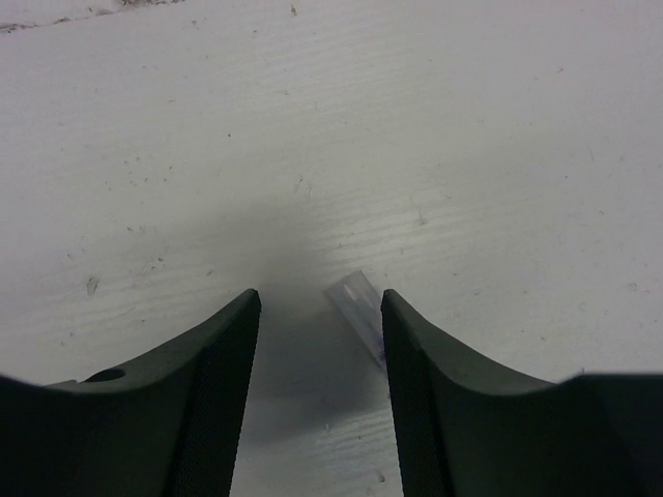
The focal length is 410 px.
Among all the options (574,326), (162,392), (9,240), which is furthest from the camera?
(574,326)

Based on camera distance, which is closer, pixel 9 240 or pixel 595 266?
pixel 9 240

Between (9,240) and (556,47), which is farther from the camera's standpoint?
(556,47)

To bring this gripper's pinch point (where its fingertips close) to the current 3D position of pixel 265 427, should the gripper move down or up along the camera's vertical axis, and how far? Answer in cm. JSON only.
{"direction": "down", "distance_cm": 4.1}

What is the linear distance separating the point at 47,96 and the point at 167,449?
14.1 centimetres

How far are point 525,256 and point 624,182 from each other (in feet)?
0.18

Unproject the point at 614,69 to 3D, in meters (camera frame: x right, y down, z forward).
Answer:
(0.116, -0.076, 0.167)

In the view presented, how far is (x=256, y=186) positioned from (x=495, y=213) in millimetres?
95

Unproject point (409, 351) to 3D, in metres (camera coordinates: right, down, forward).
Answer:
(0.017, 0.023, 0.093)

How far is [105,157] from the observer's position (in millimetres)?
146

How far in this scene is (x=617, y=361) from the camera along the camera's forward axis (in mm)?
165

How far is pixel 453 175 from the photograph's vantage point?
159mm

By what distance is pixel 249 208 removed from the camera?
0.496 feet

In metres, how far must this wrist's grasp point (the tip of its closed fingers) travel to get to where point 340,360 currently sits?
0.02

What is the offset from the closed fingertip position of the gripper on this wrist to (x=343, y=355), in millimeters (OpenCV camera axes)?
(10, 15, 6)

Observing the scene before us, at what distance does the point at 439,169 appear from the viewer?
6.25 inches

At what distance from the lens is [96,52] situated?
14.7 cm

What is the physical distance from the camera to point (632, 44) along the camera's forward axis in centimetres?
16.8

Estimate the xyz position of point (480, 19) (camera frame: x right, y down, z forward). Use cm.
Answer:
(5.8, -9.4, 16.2)

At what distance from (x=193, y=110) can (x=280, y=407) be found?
0.12m

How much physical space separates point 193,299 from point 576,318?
0.15 meters

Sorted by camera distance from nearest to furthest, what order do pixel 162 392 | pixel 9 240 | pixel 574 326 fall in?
pixel 162 392
pixel 9 240
pixel 574 326

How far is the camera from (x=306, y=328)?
0.15 metres

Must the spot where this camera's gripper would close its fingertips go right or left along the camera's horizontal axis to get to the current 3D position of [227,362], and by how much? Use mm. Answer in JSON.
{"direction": "left", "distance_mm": 20}

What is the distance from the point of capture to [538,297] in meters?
0.16

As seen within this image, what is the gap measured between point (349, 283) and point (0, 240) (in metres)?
0.13
